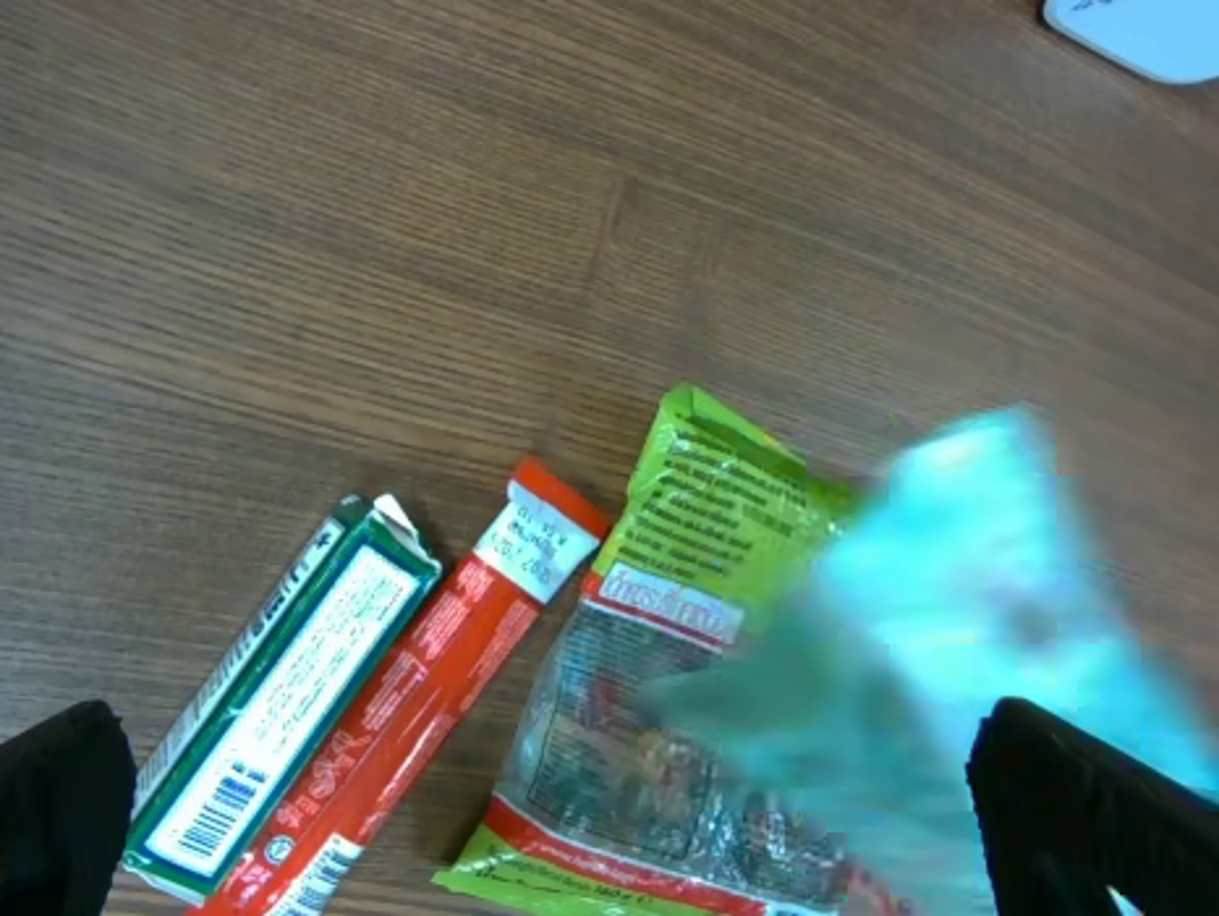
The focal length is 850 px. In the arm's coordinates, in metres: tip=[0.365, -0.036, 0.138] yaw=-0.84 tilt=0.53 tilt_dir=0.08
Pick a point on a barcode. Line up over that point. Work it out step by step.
Barcode: at (330, 862)
Where the gripper would land: (390, 564)
Gap right in the image: about -0.013 m
Gap up in the image: about -0.086 m
Image right, in the arm's axes = (cos(yaw), sin(yaw)) = (cos(-0.84), sin(-0.84)) = (0.667, -0.745)
Image up, in the arm's axes = (-sin(yaw), cos(yaw)) = (0.745, 0.667)
Move = gap right * image right + gap up * image up = -0.013 * (0.667, -0.745) + (-0.086) * (0.745, 0.667) = (-0.073, -0.048) m
Target = tip + move = (0.365, -0.036) + (-0.073, -0.048) = (0.292, -0.084) m
Distance to move = sqrt((-0.073)^2 + (-0.048)^2) = 0.087 m
Already lined up (within 0.02 m)? 0.087 >= 0.02, so no
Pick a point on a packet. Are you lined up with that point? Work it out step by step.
Packet: at (626, 828)
Where the gripper would land: (390, 564)
Gap right in the image: about 0.067 m
Gap up in the image: about -0.081 m
Image right, in the arm's axes = (cos(yaw), sin(yaw)) = (cos(-0.84), sin(-0.84)) = (0.667, -0.745)
Image up, in the arm's axes = (-sin(yaw), cos(yaw)) = (0.745, 0.667)
Move = gap right * image right + gap up * image up = 0.067 * (0.667, -0.745) + (-0.081) * (0.745, 0.667) = (-0.016, -0.104) m
Target = tip + move = (0.365, -0.036) + (-0.016, -0.104) = (0.349, -0.140) m
Distance to move = sqrt((-0.016)^2 + (-0.104)^2) = 0.105 m
Lined up (within 0.02 m)? 0.105 >= 0.02, so no
